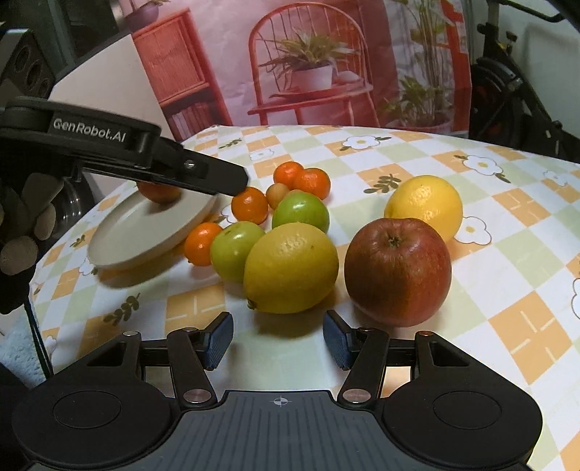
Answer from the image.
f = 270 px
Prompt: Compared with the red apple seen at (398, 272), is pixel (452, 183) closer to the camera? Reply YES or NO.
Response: NO.

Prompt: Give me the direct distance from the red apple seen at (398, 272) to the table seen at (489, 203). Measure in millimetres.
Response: ~182 mm.

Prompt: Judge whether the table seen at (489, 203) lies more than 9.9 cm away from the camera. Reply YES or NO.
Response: YES.

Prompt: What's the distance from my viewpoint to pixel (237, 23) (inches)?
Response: ~24.4 in.

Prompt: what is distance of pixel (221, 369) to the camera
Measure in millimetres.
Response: ~165 mm.

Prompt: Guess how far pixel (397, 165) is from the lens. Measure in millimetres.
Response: ~295 mm.

